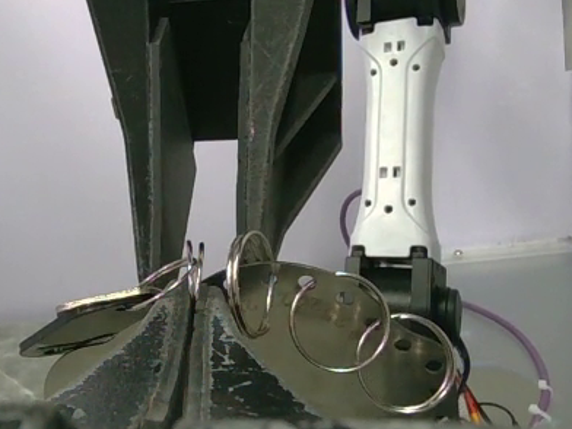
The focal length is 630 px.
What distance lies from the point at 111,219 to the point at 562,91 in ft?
1.859

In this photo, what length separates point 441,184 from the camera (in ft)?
2.575

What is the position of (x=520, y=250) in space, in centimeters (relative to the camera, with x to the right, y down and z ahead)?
(28.0, 4.3, 78.9)

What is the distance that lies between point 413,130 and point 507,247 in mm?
356

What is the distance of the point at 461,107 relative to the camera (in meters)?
0.748

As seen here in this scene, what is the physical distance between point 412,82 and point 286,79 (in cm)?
37.3

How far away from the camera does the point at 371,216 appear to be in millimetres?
495

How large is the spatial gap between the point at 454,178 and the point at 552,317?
205 millimetres

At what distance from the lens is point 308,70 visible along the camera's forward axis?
7.13 inches

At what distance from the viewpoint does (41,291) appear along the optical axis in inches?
34.37

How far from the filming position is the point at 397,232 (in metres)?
0.484

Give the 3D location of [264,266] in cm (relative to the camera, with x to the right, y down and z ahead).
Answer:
(-0.5, 1.2, 14.8)

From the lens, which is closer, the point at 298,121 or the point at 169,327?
the point at 169,327

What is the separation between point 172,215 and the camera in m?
0.159

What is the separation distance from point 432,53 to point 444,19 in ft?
0.109

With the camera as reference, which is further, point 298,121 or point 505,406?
point 505,406

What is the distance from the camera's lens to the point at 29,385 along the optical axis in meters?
0.688

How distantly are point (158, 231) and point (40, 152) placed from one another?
0.713m

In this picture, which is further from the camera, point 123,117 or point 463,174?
point 463,174

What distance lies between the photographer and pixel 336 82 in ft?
0.630

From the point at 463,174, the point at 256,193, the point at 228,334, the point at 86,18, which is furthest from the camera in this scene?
the point at 463,174

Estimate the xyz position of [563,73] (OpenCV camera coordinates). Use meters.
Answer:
(0.305, -0.156, 0.729)

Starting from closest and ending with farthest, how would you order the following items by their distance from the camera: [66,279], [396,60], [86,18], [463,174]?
1. [396,60]
2. [86,18]
3. [463,174]
4. [66,279]
